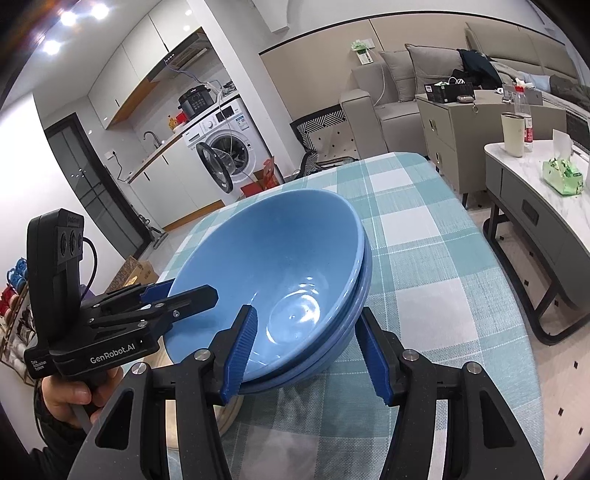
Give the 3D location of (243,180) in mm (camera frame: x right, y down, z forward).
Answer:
(-508, -624, 1745)

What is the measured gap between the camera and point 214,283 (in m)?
0.21

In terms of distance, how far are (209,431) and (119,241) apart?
9.185ft

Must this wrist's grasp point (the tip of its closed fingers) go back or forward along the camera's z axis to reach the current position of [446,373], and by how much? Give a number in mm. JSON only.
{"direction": "back", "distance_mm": 63}

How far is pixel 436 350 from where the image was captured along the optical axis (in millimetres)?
168

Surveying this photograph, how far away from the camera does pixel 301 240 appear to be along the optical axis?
20.7cm

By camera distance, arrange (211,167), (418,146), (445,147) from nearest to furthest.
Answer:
(445,147) < (418,146) < (211,167)

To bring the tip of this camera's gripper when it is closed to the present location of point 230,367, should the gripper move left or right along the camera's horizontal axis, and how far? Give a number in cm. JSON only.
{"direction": "left", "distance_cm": 2.9}

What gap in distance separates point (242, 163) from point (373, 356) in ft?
6.01

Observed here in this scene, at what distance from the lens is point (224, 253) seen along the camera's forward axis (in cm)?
21.7

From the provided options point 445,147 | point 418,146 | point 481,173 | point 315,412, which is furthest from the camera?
point 418,146

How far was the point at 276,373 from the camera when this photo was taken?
0.09m

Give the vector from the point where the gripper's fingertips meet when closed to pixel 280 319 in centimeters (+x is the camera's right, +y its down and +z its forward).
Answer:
(-2.4, 2.1, 7.1)

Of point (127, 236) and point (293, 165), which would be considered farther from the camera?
point (127, 236)

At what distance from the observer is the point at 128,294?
0.522 ft

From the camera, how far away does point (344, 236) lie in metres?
0.16

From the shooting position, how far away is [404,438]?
4.0 cm

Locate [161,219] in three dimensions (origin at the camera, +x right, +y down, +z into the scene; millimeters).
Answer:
(-1790, -446, 2369)

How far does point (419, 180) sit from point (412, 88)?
150.6 cm

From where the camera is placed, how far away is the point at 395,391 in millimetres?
62

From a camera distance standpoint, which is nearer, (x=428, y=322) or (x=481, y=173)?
(x=428, y=322)

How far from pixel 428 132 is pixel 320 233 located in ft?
3.58

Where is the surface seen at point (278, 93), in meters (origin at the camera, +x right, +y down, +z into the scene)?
(-0.247, -1.476, 1.670)

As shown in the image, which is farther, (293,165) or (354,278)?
(293,165)

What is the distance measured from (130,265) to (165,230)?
3.871 feet

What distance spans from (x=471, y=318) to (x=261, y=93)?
1.80 metres

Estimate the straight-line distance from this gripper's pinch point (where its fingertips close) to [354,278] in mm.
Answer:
43
